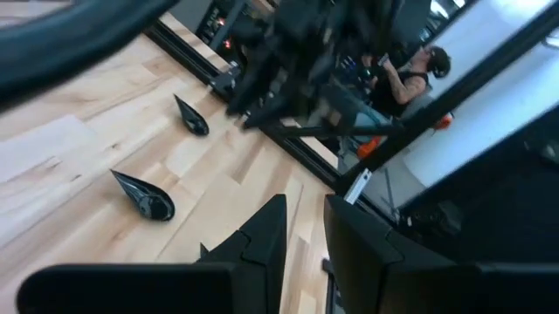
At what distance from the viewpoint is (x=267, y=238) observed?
0.070 m

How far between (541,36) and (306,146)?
1.699 ft

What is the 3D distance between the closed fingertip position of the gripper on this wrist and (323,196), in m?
0.617

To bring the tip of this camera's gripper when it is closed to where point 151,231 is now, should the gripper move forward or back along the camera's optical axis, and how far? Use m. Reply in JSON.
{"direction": "forward", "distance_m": 0.263}

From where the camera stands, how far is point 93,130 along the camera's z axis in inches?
16.34

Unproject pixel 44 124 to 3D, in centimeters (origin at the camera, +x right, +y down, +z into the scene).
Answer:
(-31.6, -4.8, 37.4)

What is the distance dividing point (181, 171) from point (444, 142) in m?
3.825

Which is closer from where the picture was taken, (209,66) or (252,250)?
(252,250)

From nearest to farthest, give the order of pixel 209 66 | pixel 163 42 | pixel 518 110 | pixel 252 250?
pixel 252 250, pixel 163 42, pixel 209 66, pixel 518 110

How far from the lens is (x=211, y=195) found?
479 millimetres

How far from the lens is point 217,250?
65 mm

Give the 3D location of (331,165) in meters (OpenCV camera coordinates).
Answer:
(0.142, 0.015, 0.804)

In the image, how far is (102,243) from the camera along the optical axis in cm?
32.6

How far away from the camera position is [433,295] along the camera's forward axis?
43 millimetres

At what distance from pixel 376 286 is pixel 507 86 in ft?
13.523

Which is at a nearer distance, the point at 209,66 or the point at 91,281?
the point at 91,281

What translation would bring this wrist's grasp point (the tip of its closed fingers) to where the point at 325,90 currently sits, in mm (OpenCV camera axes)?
(36, -92, 185)

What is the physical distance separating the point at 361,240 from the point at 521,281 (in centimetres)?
3.6

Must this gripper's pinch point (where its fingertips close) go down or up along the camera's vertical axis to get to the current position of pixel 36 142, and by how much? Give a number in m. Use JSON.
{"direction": "up", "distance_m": 0.041}

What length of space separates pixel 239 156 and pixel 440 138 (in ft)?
12.063

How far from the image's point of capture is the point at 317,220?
630 mm

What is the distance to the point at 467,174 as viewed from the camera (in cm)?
250.0

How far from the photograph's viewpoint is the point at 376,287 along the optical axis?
0.063 metres

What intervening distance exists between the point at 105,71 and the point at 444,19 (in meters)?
4.004

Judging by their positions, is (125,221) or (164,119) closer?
(125,221)

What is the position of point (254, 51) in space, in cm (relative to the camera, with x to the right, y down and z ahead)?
(-3.1, -12.6, 32.8)

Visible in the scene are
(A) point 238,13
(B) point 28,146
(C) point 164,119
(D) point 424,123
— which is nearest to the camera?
(B) point 28,146
